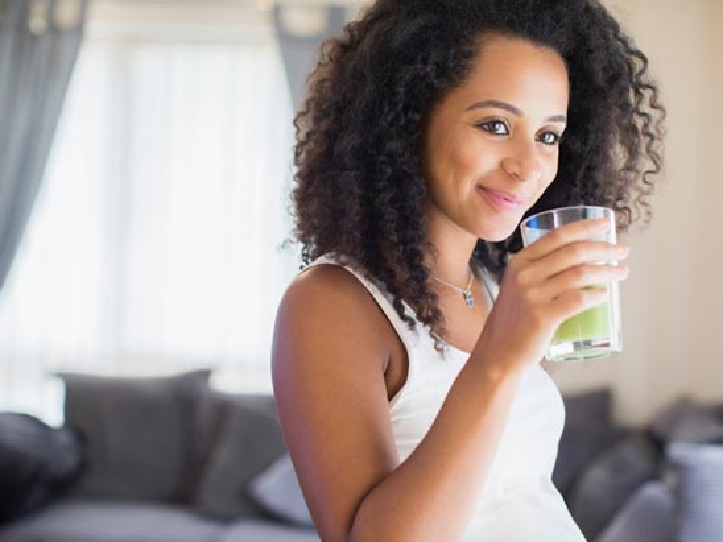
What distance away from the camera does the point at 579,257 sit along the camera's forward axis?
103 cm

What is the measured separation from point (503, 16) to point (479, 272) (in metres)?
0.41

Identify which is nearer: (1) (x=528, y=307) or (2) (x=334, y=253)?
(1) (x=528, y=307)

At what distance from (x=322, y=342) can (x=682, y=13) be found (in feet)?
13.2

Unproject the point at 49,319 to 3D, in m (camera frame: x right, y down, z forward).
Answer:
(-1.50, 0.23, 5.20)

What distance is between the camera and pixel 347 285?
1.23 m

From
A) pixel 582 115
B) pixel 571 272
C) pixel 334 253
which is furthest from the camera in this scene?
pixel 582 115

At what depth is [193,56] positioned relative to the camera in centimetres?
519

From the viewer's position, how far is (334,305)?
3.90ft

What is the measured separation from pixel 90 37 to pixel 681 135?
281 cm

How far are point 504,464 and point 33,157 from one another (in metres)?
4.27

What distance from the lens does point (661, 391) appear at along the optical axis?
4.83 meters

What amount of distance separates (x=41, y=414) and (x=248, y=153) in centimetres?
162

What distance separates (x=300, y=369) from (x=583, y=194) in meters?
0.65

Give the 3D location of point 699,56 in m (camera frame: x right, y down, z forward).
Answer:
(1.46, -0.93, 4.65)

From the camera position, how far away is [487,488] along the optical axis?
1.30m

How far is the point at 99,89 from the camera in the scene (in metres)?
5.24

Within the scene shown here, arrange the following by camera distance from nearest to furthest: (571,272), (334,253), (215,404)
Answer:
(571,272) → (334,253) → (215,404)

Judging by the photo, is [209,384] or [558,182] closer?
[558,182]

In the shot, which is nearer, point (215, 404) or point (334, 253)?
point (334, 253)

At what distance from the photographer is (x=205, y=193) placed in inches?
204

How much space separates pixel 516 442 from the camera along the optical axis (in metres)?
1.34

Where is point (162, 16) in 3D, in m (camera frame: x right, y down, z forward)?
(-0.94, -1.21, 5.12)
